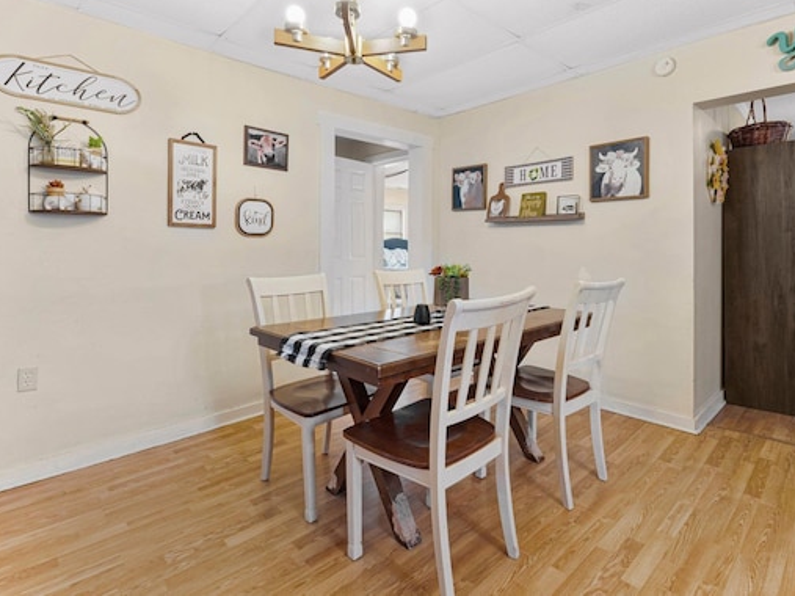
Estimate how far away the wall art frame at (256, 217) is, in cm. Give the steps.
Opposite edges: (234, 217), (274, 217)
Physical span ~ 26.3 cm
Span in pixels = 274 - 234 = 40 px
Focal length ~ 450 px
Distance = focal length * physical span / span in pixels = 450 * 26.3 / 40 = 295.9 cm
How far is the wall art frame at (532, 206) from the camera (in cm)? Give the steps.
Opposite edges: (519, 205), (546, 205)
Physical span ~ 20.9 cm
Span in pixels = 546 - 519 = 27 px
Distance = focal length * physical span / span in pixels = 450 * 20.9 / 27 = 348.3 cm
